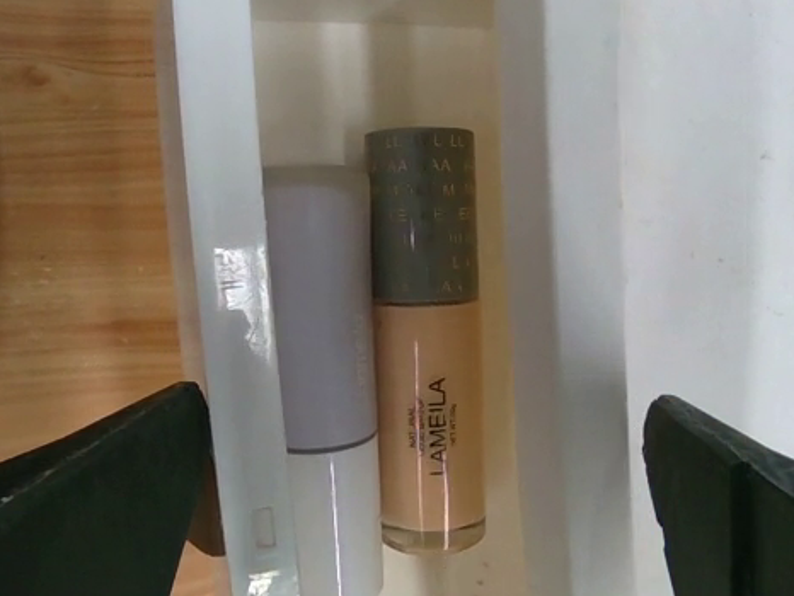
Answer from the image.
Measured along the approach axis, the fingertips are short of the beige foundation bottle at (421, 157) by 5 cm.
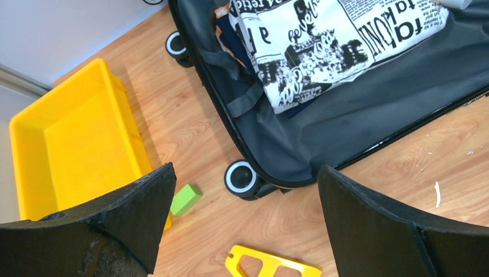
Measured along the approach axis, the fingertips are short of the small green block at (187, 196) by 10 cm.
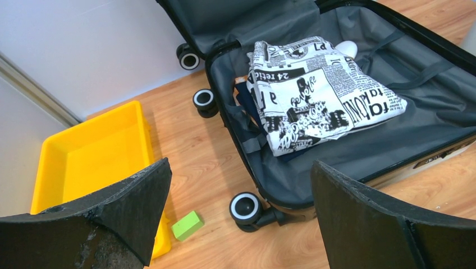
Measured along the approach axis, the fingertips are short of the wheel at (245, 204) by 8 cm.
